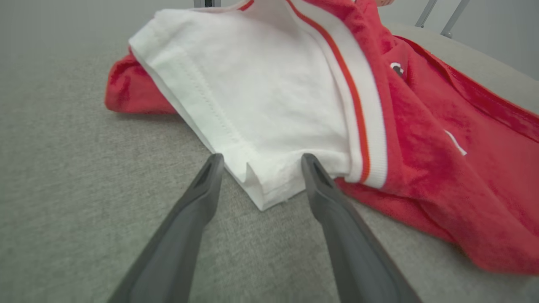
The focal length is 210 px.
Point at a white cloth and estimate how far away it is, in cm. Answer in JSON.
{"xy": [236, 65], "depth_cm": 12.0}
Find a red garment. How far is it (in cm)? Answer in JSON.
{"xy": [480, 138], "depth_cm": 14.2}
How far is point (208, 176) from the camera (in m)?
0.086
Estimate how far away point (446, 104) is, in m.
0.164
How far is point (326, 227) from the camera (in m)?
0.074
